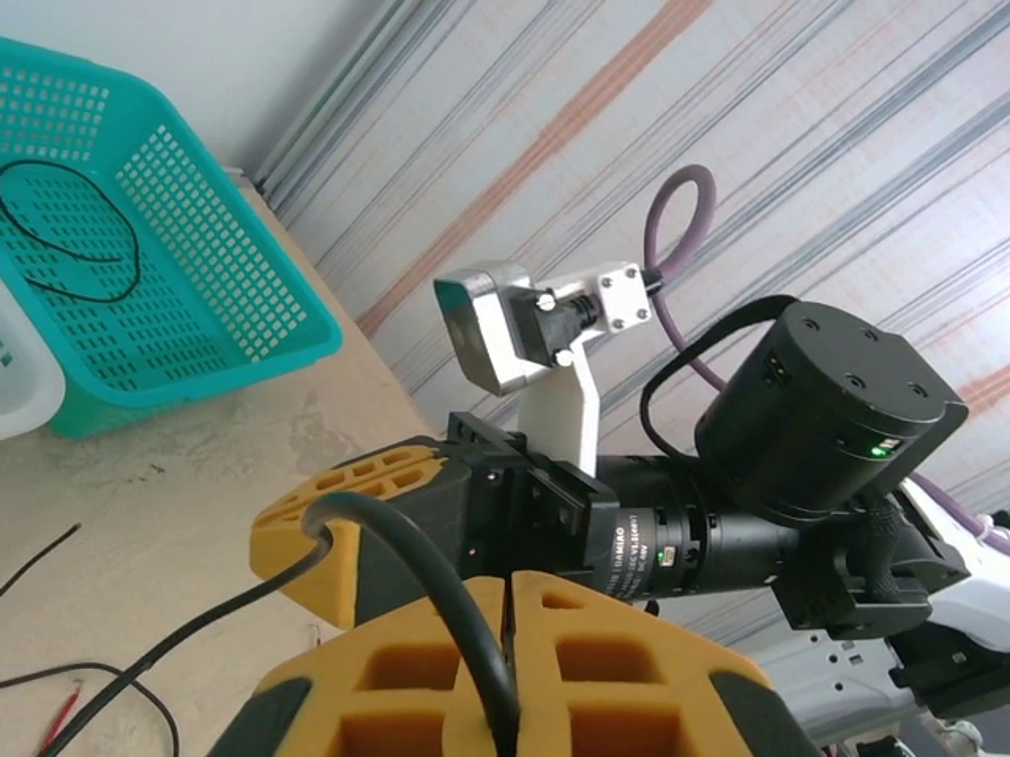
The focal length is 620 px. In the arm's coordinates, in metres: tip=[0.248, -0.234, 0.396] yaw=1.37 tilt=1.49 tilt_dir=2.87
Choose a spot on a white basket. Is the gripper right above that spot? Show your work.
White basket: at (33, 385)
Spot straight below the gripper: below the image
Gap right in the image ≈ -0.119 m
Gap up in the image ≈ 0.230 m
Image right, in the arm's axes = (cos(yaw), sin(yaw)) = (cos(1.37), sin(1.37)) = (0.199, 0.980)
Image up, in the arm's axes = (-sin(yaw), cos(yaw)) = (-0.980, 0.199)
Move = gap right × image right + gap up × image up = -0.119 × (0.199, 0.980) + 0.230 × (-0.980, 0.199) = (-0.249, -0.071) m
Goal = tip + move = (0.248, -0.234) + (-0.249, -0.071) = (-0.001, -0.305) m
Distance to move = √((-0.249)² + (-0.071)²) = 0.259 m
Lined up (within 0.02 m)? 0.259 ≥ 0.02, so no
